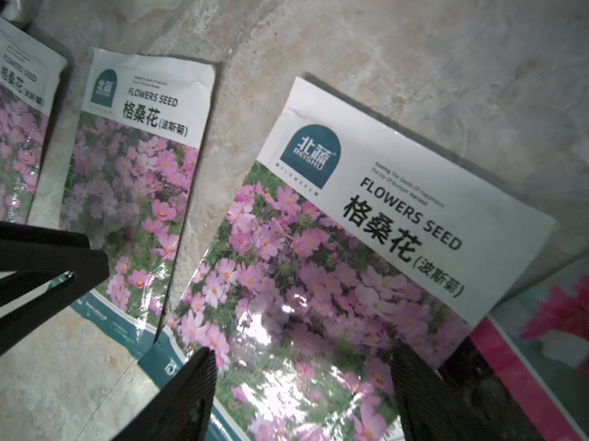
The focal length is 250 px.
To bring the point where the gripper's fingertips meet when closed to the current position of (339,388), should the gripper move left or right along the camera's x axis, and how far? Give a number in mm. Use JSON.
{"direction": "right", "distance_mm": 18}

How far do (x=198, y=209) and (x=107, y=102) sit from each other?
0.100m

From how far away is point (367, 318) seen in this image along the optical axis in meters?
0.104

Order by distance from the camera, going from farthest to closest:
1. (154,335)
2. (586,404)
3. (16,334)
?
1. (154,335)
2. (16,334)
3. (586,404)

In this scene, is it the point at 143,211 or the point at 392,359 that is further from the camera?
the point at 143,211

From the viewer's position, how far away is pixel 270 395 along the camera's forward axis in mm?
119

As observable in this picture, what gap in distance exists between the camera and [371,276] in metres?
0.104

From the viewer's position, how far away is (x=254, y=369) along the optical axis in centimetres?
12.2

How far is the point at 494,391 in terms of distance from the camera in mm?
90

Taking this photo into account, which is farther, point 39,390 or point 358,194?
point 39,390

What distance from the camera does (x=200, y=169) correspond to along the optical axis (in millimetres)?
139

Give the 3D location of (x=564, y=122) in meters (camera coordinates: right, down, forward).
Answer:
(0.093, -0.032, 0.084)

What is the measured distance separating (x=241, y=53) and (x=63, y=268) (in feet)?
0.452

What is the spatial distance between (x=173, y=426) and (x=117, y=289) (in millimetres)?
121

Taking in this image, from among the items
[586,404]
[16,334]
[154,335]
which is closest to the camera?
[586,404]

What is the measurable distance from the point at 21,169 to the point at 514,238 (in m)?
0.325

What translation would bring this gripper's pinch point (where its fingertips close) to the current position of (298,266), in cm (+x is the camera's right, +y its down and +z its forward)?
(0.1, -3.0, 2.0)

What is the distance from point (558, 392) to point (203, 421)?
0.122 meters

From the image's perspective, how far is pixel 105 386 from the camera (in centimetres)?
17.0

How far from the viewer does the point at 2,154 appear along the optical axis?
0.704 feet

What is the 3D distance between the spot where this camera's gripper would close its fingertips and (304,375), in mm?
24

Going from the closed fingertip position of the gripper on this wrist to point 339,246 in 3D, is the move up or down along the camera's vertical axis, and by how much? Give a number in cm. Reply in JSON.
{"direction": "up", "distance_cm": 3.9}

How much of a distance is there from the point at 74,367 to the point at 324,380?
19.4 centimetres

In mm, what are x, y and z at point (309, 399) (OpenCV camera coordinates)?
(7, 75, 112)

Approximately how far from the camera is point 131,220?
0.156 m

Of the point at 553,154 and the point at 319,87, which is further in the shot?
the point at 319,87

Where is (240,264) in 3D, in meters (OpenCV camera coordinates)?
(-0.027, 0.021, 0.126)
